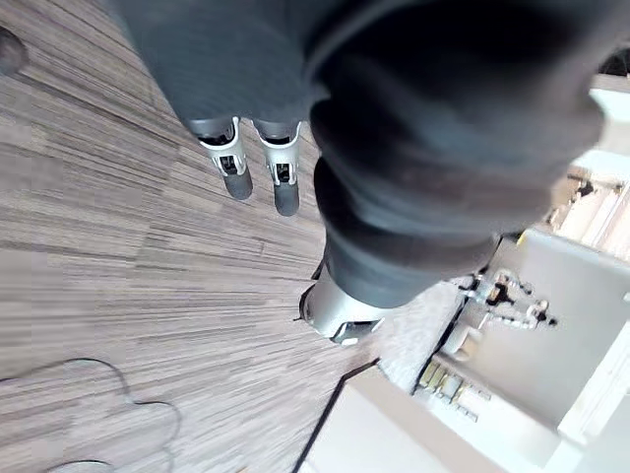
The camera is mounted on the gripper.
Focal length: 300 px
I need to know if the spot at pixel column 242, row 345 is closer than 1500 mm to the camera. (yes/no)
yes
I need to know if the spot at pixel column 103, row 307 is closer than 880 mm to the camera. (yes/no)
yes
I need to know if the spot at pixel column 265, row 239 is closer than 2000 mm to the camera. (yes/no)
yes
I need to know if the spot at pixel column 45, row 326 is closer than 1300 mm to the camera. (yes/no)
yes
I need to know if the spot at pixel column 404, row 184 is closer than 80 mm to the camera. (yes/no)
yes
